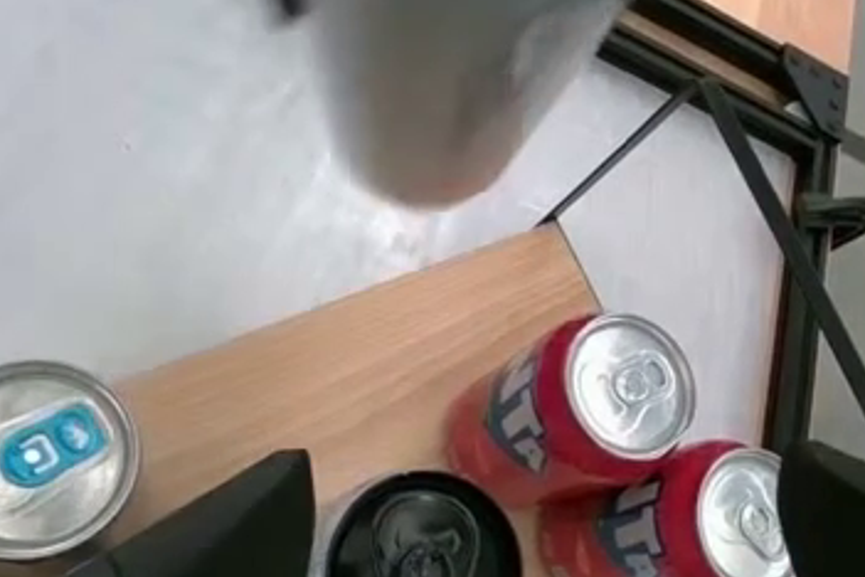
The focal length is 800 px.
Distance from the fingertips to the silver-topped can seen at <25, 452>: 16 centimeters.
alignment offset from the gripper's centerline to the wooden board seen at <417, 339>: 4 centimeters to the left / 7 centimeters down.
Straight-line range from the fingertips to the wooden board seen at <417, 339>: 29 centimeters.
